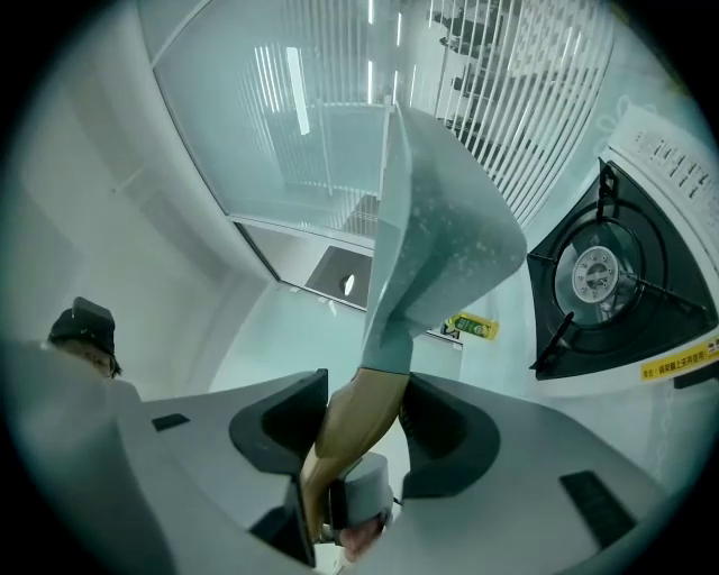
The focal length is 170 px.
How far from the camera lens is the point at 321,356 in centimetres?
151.9

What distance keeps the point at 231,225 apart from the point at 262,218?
0.410m

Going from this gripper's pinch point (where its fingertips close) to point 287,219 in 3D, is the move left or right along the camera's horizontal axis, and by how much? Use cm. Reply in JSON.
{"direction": "left", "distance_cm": 39.8}

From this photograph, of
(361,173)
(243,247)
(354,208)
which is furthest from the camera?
(243,247)

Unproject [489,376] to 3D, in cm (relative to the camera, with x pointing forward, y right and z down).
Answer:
(34.1, 32.3, 21.8)

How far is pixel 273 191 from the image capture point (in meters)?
0.696

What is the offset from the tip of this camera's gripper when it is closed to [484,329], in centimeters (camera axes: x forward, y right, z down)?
(27.9, 33.4, 5.1)

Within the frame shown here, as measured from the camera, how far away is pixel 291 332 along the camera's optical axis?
161.4cm

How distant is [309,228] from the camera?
848 mm

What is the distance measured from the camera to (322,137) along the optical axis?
43.2 centimetres

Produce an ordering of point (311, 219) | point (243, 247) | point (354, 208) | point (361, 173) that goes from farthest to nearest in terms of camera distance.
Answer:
1. point (243, 247)
2. point (311, 219)
3. point (354, 208)
4. point (361, 173)

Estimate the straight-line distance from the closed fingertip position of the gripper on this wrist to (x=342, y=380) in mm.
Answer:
1540

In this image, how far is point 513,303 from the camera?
34.1cm

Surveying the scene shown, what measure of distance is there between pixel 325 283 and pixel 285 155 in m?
1.901

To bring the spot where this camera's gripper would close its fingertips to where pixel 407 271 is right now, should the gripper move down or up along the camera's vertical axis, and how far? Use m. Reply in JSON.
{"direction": "up", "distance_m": 0.061}

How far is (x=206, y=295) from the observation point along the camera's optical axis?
1.839 m

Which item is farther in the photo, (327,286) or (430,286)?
(327,286)

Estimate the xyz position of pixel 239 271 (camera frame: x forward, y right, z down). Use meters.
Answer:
(2.022, -1.650, -0.262)

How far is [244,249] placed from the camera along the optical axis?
1.361 m

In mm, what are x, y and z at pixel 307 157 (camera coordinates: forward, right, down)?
(510, -195, -483)

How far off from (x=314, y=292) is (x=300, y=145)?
1.440 metres

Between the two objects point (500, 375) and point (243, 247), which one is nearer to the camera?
point (500, 375)

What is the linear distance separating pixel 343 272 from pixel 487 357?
217.1 cm

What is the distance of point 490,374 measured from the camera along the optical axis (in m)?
0.340

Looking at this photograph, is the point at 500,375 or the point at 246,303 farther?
the point at 246,303

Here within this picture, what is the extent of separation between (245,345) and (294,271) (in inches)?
40.13

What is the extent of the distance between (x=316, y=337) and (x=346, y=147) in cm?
151.6
